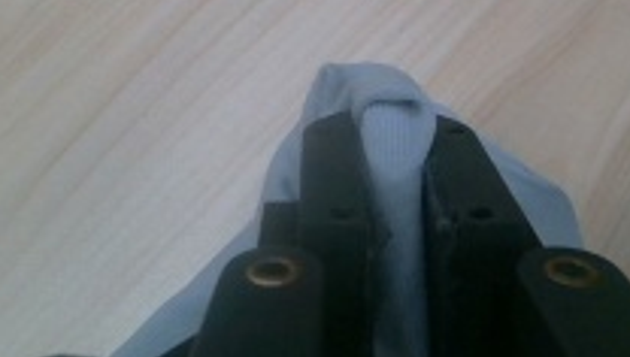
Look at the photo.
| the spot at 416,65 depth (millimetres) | 233 |
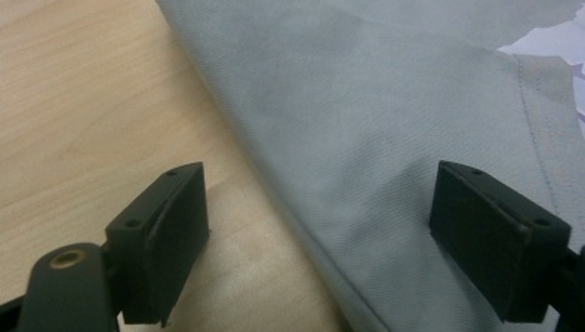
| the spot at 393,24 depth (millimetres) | 137 |
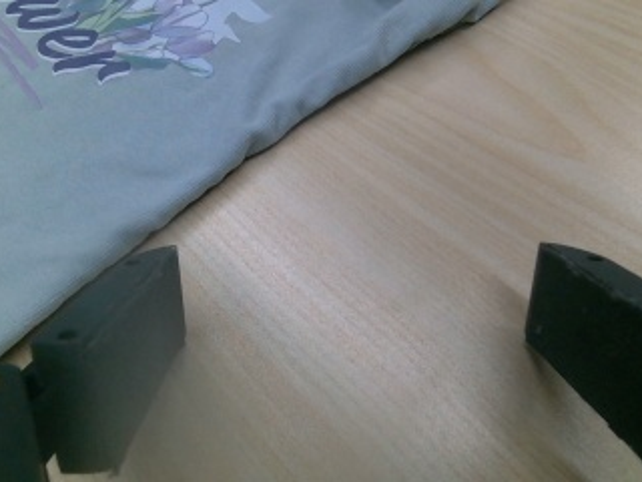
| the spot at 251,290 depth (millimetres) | 108 |
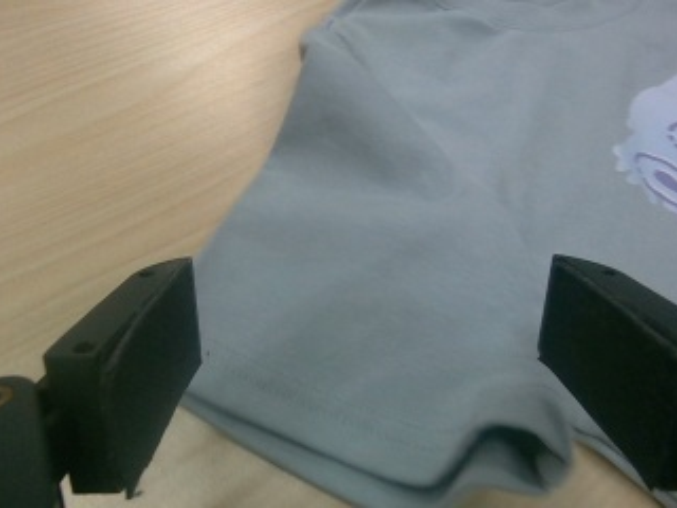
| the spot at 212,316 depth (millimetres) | 149 |
